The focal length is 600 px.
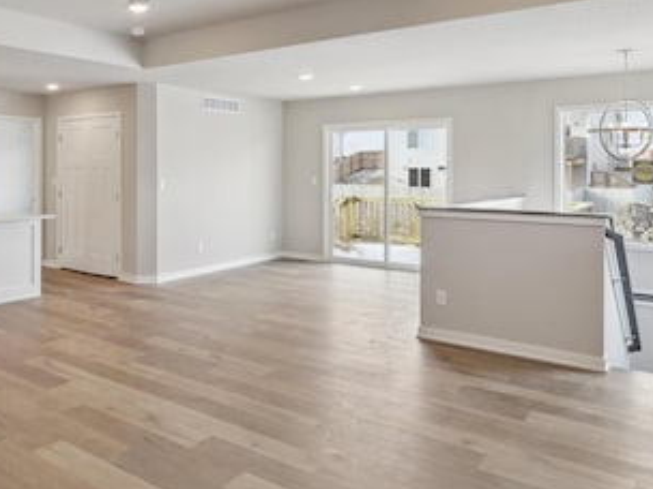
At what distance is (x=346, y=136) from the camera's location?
29.9 feet

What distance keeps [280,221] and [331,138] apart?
1.55 meters

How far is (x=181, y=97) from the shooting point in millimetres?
7329

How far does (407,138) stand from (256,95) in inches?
86.3

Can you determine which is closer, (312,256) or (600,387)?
(600,387)

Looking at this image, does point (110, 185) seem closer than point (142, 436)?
No

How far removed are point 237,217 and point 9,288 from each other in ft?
11.3

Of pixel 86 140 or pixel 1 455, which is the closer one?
pixel 1 455

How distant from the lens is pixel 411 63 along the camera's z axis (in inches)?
242

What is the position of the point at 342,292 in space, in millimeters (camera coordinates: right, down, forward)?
(119, 513, 7047)

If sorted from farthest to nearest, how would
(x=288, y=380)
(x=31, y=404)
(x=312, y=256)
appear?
(x=312, y=256) > (x=288, y=380) > (x=31, y=404)

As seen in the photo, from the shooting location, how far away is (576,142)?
7570 millimetres

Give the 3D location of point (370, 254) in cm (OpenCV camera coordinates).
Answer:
(56, 10, 910)

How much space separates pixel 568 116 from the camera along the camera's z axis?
759 centimetres

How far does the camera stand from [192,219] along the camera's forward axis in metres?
7.70

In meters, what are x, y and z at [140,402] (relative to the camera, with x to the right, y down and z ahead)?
(-1.12, 0.93, 3.56)

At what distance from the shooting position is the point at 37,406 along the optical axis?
338 centimetres

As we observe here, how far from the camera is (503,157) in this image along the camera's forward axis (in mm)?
7872

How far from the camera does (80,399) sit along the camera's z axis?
3.52 meters

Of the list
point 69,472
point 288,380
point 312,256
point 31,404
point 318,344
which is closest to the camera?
point 69,472

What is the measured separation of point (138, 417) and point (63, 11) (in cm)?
349

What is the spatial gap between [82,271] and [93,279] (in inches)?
23.0

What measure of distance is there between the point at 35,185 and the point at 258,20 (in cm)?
480
